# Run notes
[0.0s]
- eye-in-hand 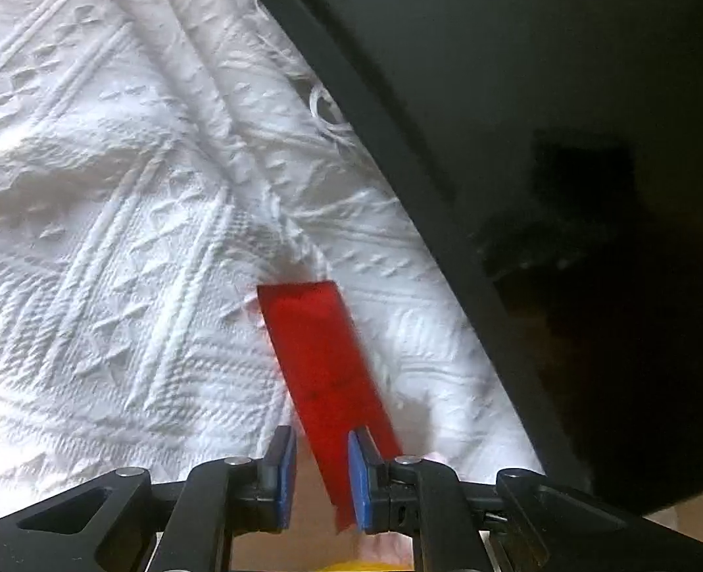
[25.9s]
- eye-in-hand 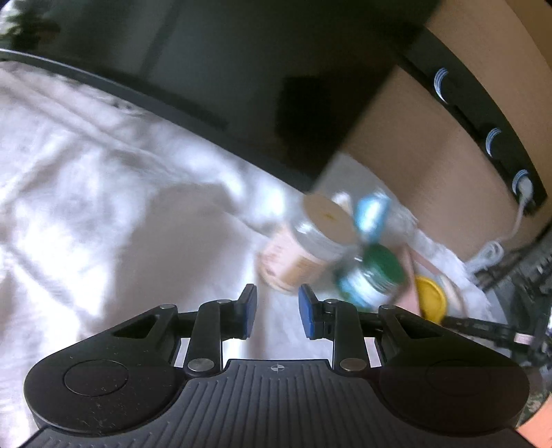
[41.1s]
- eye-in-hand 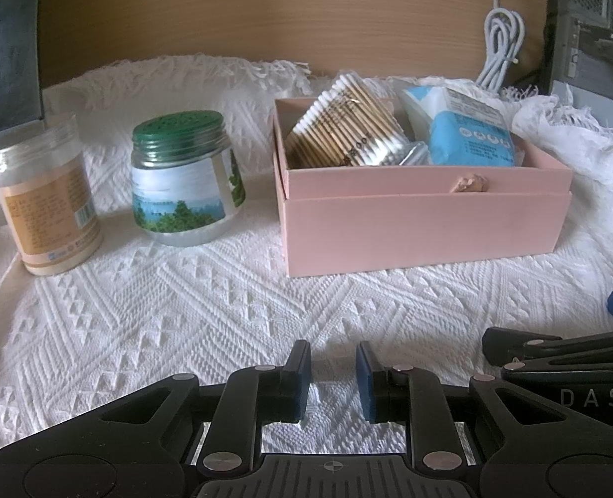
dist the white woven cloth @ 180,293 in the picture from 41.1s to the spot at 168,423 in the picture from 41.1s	17 cm.
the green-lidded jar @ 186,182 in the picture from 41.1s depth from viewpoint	24 cm.
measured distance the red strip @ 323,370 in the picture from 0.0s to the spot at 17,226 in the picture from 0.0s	13 cm.
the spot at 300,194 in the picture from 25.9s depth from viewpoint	37 cm.
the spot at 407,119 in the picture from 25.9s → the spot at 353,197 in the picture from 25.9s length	17 cm.
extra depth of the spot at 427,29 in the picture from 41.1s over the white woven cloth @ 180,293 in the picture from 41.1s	15 cm.
